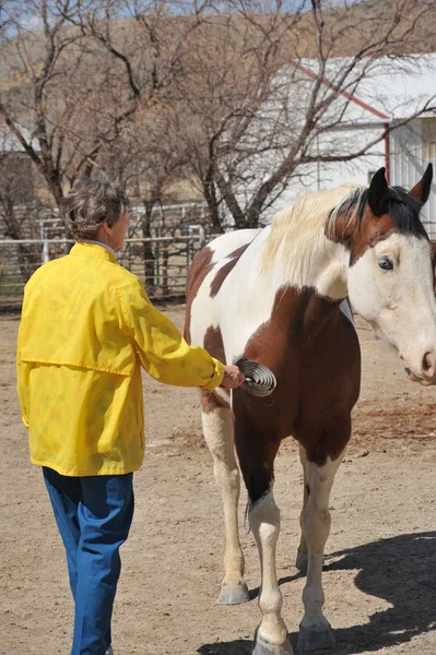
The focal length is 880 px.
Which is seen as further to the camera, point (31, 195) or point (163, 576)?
point (31, 195)

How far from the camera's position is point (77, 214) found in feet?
9.46

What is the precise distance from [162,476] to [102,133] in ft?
36.6

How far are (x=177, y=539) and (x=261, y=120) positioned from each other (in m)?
11.7

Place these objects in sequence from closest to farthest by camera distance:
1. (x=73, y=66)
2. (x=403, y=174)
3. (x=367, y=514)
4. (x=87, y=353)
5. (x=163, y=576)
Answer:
1. (x=87, y=353)
2. (x=163, y=576)
3. (x=367, y=514)
4. (x=73, y=66)
5. (x=403, y=174)

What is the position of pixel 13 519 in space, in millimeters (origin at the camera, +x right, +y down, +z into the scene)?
(-1202, 1128, 5191)

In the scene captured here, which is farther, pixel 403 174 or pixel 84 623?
pixel 403 174

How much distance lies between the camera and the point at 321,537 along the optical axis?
379cm

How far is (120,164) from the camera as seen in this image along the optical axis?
1614 cm

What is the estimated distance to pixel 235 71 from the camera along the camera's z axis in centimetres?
1530

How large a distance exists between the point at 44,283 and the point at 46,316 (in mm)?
111

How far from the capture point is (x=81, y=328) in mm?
2762

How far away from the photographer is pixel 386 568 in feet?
14.3

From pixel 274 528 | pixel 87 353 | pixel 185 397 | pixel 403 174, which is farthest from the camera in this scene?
pixel 403 174

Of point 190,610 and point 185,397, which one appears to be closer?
point 190,610

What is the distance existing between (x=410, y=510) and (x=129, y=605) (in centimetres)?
195

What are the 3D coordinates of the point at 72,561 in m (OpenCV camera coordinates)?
(-0.50, 0.80, 3.03)

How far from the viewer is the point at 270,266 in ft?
12.0

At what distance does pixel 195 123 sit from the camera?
15.5 meters

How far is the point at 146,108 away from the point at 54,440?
1344cm

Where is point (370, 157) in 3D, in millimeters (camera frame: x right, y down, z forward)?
(3725, -4137, 21484)

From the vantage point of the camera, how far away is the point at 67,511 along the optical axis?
300cm

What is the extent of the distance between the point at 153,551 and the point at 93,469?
1984 mm
